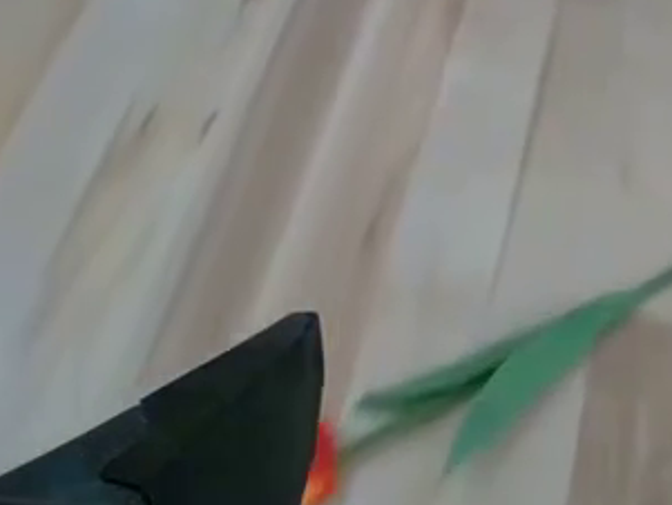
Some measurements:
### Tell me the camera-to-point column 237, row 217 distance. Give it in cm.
approx. 31.3cm

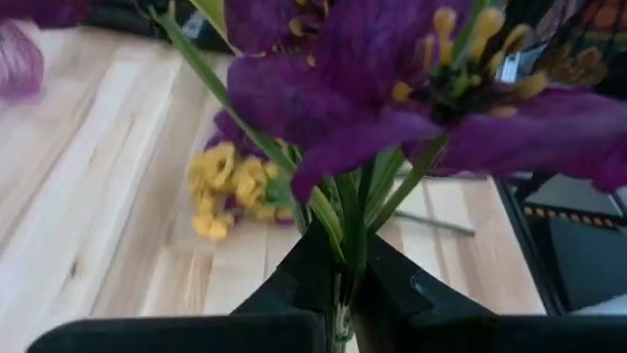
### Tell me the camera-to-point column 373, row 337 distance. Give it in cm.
approx. 7.4cm

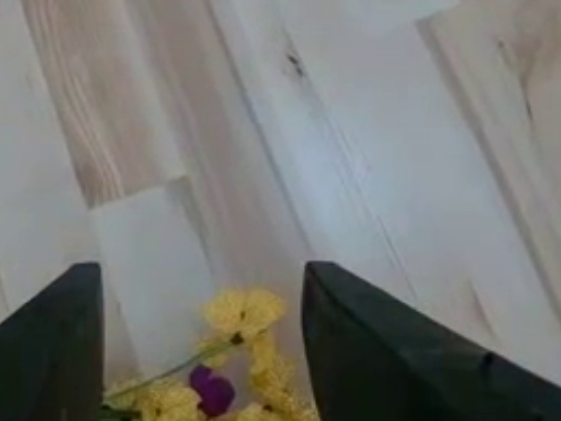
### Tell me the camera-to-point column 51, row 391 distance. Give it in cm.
approx. 6.6cm

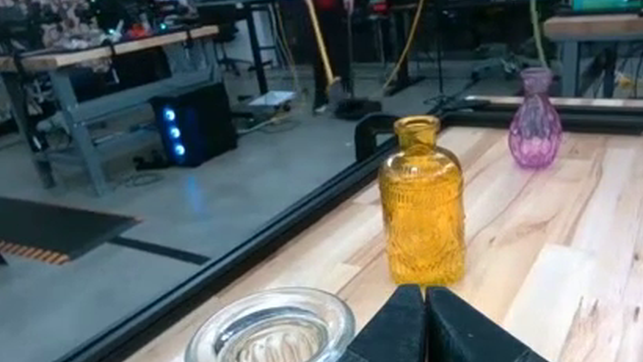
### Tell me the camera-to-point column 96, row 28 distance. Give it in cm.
approx. 363.1cm

